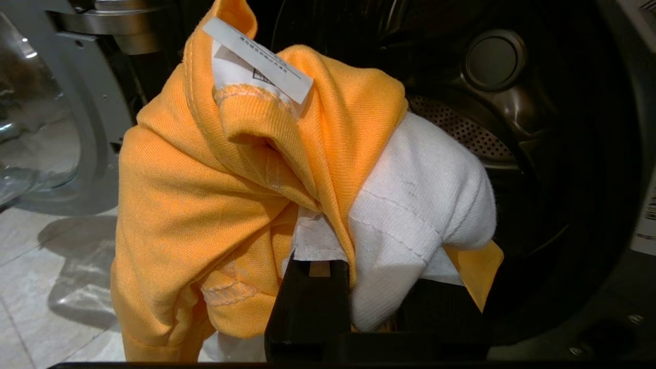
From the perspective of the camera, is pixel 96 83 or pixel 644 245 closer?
pixel 644 245

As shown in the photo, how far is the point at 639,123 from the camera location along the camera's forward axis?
0.494 ft

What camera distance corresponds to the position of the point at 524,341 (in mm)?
247

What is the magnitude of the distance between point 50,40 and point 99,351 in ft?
2.171

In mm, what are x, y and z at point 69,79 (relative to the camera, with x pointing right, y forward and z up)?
(-291, 373, 120)

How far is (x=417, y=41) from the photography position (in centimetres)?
73.6

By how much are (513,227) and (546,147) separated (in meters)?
0.174

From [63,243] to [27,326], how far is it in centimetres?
21.5

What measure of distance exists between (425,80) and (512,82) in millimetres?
189

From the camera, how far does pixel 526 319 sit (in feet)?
0.781

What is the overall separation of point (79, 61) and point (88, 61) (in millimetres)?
11

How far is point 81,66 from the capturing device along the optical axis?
0.364m

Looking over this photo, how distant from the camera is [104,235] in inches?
35.46

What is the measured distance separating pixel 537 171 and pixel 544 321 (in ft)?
1.770

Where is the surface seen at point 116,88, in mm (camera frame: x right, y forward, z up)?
(-239, 374, 110)

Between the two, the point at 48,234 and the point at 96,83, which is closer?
the point at 96,83

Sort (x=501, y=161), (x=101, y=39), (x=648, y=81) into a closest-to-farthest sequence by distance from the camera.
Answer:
(x=648, y=81) < (x=101, y=39) < (x=501, y=161)

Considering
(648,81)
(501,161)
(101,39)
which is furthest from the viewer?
(501,161)

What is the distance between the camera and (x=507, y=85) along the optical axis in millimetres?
673

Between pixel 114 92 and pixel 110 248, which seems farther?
pixel 110 248

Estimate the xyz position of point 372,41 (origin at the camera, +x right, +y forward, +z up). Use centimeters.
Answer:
(10.1, 72.1, 31.4)

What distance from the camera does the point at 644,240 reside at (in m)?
0.172

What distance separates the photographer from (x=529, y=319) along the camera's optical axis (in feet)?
0.777
